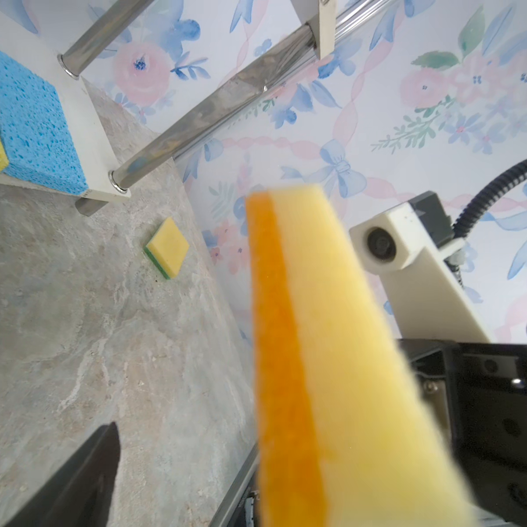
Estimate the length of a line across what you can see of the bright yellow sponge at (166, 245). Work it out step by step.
Real span ≈ 7.1 cm
Edges: (156, 232), (181, 264)
Span in the image = √((181 − 156)² + (264 − 232)²) = 41 px
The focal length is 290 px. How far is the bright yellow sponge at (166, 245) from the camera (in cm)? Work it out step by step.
Distance from the camera = focal length × real span / span in the image = 290 × 7.1 / 41 = 50.2 cm
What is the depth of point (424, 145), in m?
0.639
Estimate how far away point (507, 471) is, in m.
0.124
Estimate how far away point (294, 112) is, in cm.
76.3
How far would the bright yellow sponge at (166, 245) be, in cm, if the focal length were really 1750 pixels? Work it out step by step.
Distance from the camera = focal length × real span / span in the image = 1750 × 7.1 / 41 = 303.0 cm
